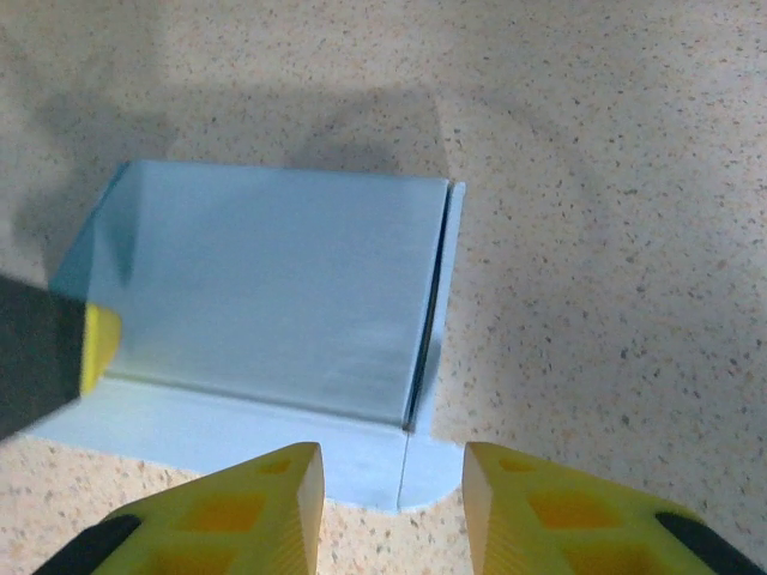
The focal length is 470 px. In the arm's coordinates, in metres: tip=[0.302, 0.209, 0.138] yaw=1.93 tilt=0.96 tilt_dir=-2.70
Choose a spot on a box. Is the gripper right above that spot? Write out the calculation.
Box: at (278, 296)
Going straight down, the gripper lands at: (420, 502)
Error right in the image ≈ -0.061 m
Error up in the image ≈ 0.086 m
Image right, in the arm's axes = (cos(yaw), sin(yaw)) = (cos(1.93), sin(1.93)) = (-0.352, 0.936)
Image up, in the arm's axes = (-sin(yaw), cos(yaw)) = (-0.936, -0.352)
Move = error right · image right + error up · image up = -0.061 · (-0.352, 0.936) + 0.086 · (-0.936, -0.352) = (-0.059, -0.087) m
New position = tip + move = (0.302, 0.209) + (-0.059, -0.087) = (0.243, 0.122) m
Distance to move = √((-0.059)² + (-0.087)²) = 0.105 m
Lined up (within 0.02 m)? 0.105 ≥ 0.02, so no
